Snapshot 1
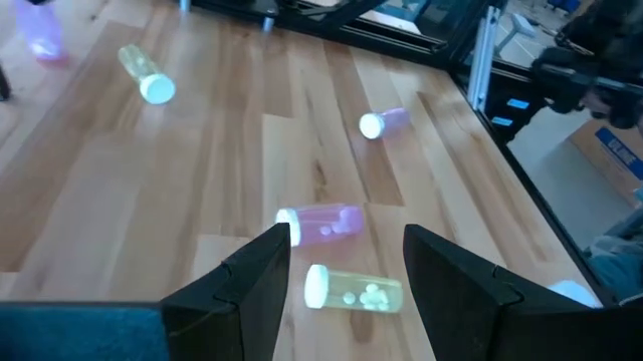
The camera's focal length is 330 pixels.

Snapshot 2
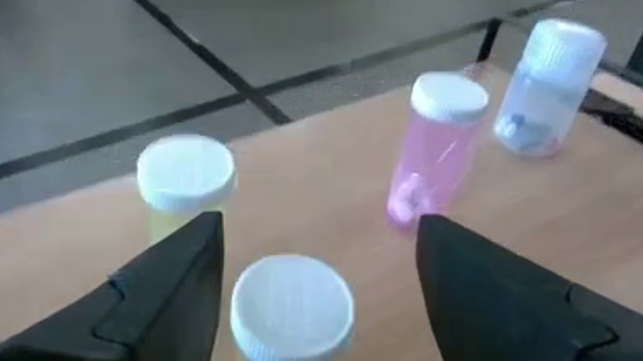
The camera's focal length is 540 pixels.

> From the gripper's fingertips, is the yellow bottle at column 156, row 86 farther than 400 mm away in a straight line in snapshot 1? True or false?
False
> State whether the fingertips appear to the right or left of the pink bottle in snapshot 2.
left
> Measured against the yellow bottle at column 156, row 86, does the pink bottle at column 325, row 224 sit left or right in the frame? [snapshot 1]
right
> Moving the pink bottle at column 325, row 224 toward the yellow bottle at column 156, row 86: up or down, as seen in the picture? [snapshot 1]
up
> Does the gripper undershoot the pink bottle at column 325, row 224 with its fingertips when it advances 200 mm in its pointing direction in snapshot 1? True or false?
False
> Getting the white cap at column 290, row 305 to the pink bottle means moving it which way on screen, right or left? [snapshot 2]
right
